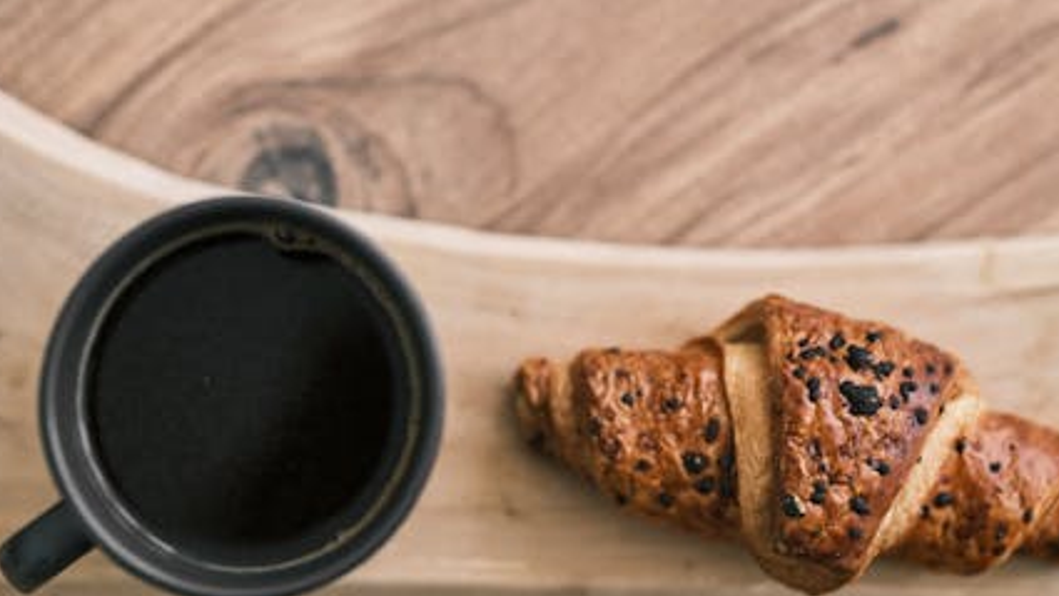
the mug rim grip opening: 9cm
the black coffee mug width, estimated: 9cm
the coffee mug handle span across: 1cm
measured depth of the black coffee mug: 45cm
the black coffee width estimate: 7cm
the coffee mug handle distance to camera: 42cm
